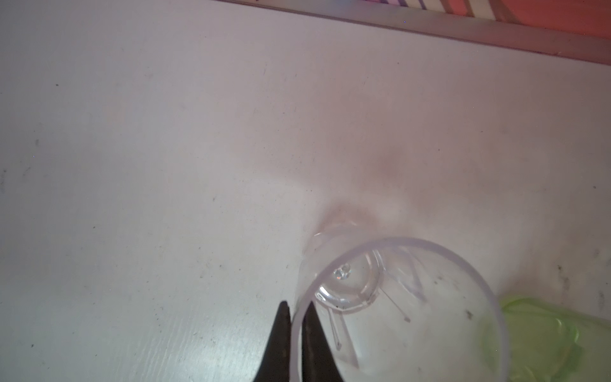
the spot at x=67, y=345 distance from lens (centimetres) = 19.9
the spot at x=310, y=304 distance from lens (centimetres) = 8.9
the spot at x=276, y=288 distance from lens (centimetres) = 18.1
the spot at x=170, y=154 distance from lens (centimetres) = 19.9
